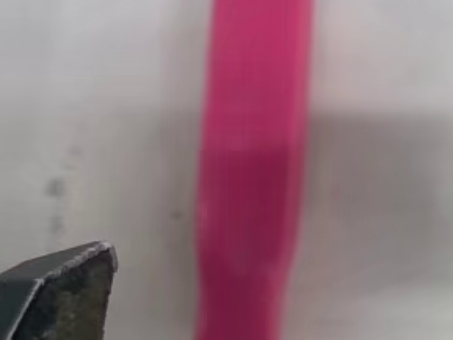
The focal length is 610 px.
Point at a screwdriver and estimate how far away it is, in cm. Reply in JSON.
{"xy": [250, 242], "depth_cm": 12.5}
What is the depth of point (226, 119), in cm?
13.0
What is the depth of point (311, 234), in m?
0.133
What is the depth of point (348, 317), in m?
0.130
